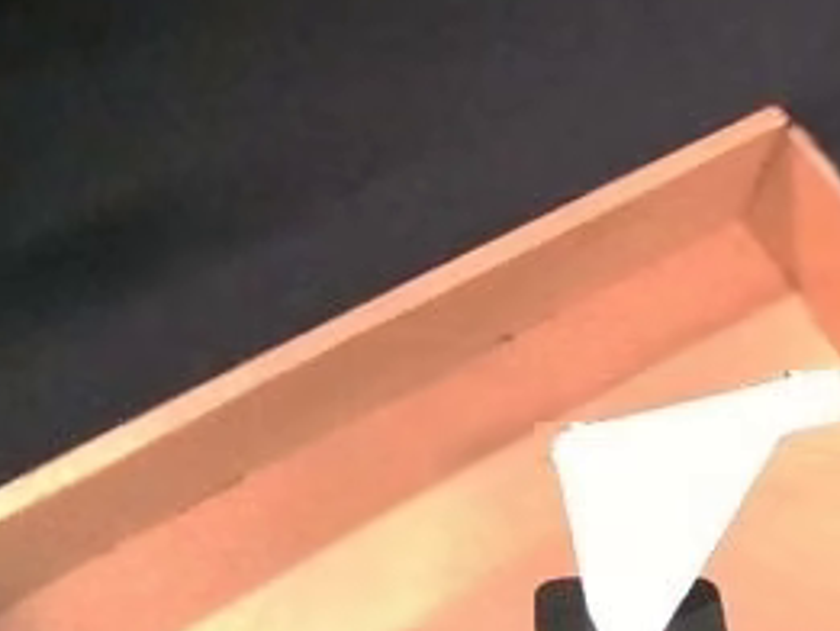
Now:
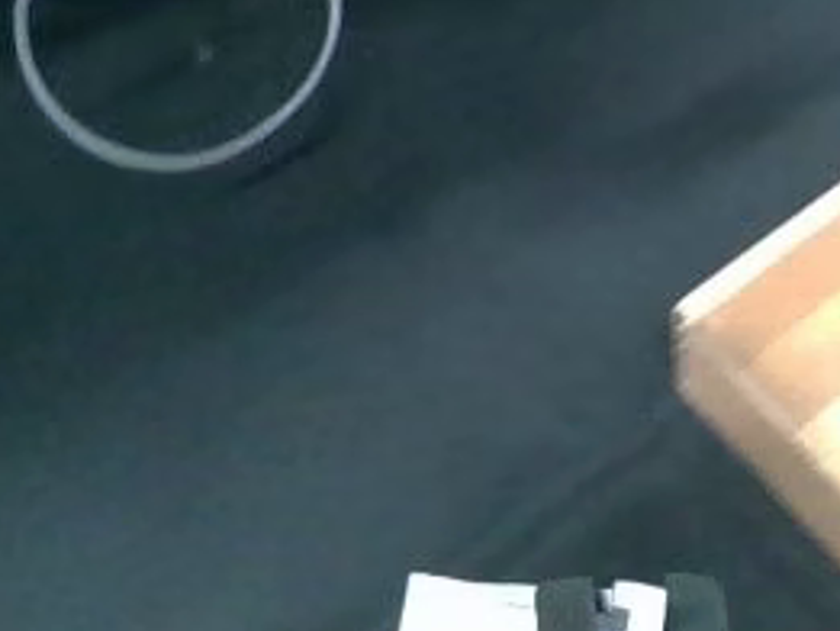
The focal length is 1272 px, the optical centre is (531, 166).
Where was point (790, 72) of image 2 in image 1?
[210, 206]
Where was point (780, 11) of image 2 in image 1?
[229, 120]
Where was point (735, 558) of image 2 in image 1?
out of view
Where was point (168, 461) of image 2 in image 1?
out of view
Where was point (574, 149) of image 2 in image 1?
out of view
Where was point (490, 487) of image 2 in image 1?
out of view
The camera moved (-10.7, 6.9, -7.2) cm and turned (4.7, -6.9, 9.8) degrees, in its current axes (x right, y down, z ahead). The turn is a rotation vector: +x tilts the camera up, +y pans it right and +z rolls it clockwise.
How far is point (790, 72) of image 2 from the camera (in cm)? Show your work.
Match in image 1: (210, 206)
Lens distortion: small
Without the rotation = (210, 206) rotated by (-4.7, 6.9, -9.8) degrees = (387, 349)
Shift in x = 387 − 790 = -403 px
Pixels from centre = 387 − 531 = -144 px
Depth = (focal length × move right − pixels from centre × move ahead) / shift = (1272 × (-10.7) − (-144) × (-7.2)) / (-403) = (-13610.4 − 1036.8) / (-403) = -14647.2 / (-403) = 36.3 cm
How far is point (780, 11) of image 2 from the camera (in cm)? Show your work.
Match in image 1: (229, 120)
Lens distortion: small
Without the rotation = (229, 120) rotated by (-4.7, 6.9, -9.8) degrees = (391, 262)
Shift in x = 391 − 780 = -389 px
Pixels from centre = 391 − 531 = -140 px
Depth = (focal length × move right − pixels from centre × move ahead) / shift = (1272 × (-10.7) − (-140) × (-7.2)) / (-389) = (-13610.4 − 1008) / (-389) = -14618.4 / (-389) = 37.6 cm
